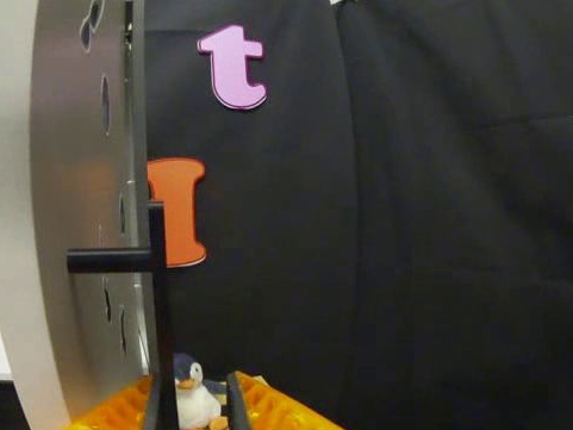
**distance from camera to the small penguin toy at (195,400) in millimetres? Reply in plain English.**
The distance between the lens and the small penguin toy at (195,400) is 612 millimeters.

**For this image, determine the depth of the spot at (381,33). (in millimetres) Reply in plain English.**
The camera sees the spot at (381,33) at a depth of 989 millimeters.

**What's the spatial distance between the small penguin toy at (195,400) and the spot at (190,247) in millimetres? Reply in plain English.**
The direct distance between the small penguin toy at (195,400) and the spot at (190,247) works out to 409 millimeters.

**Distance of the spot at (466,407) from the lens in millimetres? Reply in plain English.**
The camera's distance to the spot at (466,407) comes out to 789 millimeters.

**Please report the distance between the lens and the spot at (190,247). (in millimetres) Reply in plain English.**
The distance between the lens and the spot at (190,247) is 883 millimeters.

